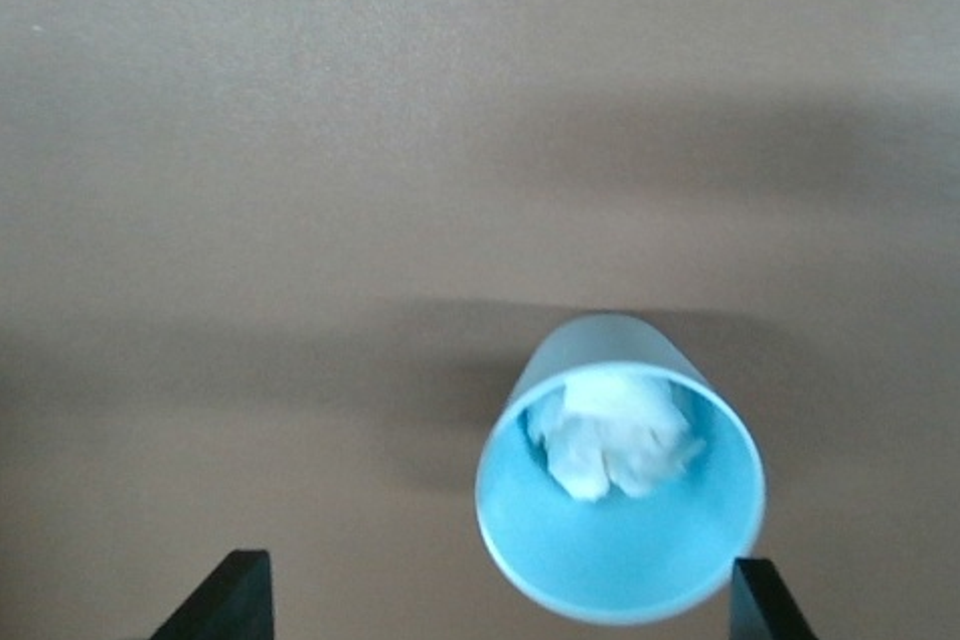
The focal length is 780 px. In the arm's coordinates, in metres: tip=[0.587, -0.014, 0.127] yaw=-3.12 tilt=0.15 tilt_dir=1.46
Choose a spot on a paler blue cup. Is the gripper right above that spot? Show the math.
Paler blue cup: pixel (618, 558)
Spot straight below the gripper: (526, 417)
Error right in the picture ≈ 0.029 m
Error up in the picture ≈ -0.034 m
Picture right, in the arm's axes = (cos(yaw), sin(yaw)) = (cos(-3.12), sin(-3.12)) = (-1.000, -0.022)
Picture up, in the arm's axes = (-sin(yaw), cos(yaw)) = (0.022, -1.000)
Move = error right × picture right + error up × picture up = 0.029 × (-1.000, -0.022) + (-0.034) × (0.022, -1.000) = (-0.030, 0.033) m
Target = tip + move = (0.587, -0.014) + (-0.030, 0.033) = (0.557, 0.019) m
Distance to move = √((-0.030)² + 0.033²) = 0.045 m
Lined up (within 0.02 m)? 0.045 ≥ 0.02, so no
